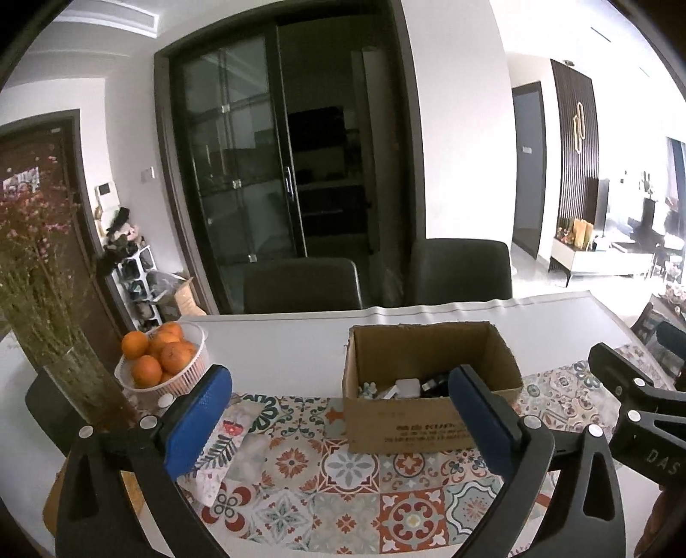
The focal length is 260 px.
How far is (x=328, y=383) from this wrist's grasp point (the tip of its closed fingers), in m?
0.407

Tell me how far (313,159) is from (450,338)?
4.847 feet

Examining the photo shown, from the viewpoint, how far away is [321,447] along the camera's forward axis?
379 millimetres

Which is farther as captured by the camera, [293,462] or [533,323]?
[533,323]

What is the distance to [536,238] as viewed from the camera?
259.8cm

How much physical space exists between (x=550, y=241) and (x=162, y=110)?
11.948 feet

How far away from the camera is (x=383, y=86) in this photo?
3.955ft

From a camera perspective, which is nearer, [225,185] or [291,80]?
[291,80]

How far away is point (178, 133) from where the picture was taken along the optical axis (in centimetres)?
126.0

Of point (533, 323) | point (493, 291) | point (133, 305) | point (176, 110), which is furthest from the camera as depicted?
point (133, 305)

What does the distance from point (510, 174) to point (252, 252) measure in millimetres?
1721

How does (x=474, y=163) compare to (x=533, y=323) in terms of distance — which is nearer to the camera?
(x=533, y=323)

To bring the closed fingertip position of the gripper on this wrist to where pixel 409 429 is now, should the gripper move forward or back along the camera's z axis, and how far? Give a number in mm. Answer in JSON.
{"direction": "forward", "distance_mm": 173}

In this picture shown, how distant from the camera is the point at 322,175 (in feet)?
5.137

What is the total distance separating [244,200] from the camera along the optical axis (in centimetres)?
151.5

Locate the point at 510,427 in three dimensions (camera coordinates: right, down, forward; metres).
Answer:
(0.055, 0.044, 0.064)

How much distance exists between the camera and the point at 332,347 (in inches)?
23.70

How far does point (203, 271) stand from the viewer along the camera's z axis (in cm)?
172.8

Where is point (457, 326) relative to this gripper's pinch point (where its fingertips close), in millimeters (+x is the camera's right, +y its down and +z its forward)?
(185, 20, 255)

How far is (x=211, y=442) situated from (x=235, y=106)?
1666mm

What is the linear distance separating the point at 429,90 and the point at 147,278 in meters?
2.143

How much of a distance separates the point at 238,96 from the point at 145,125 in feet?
2.240

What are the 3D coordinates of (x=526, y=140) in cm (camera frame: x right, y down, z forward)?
(249.1, -202.4, 243.1)

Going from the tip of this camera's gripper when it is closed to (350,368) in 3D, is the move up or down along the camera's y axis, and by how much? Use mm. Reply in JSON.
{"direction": "down", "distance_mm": 72}

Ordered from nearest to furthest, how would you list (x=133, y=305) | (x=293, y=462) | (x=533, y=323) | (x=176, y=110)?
(x=293, y=462) < (x=533, y=323) < (x=176, y=110) < (x=133, y=305)

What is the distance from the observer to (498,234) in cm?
140.3

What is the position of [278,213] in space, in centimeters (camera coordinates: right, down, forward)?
(-37.8, -48.1, 155.0)
